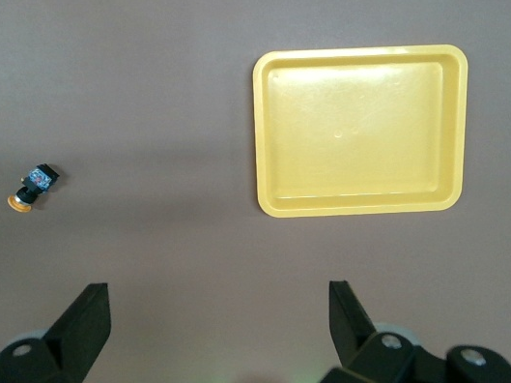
Prompt: Measured side to side, is the shallow yellow plastic tray larger than 20 centimetres? Reply YES or NO.
Response: YES.

Prompt: depth of the shallow yellow plastic tray
Reply in plain English.
Response: Along the camera's viewing axis, the shallow yellow plastic tray is 61.4 centimetres out.

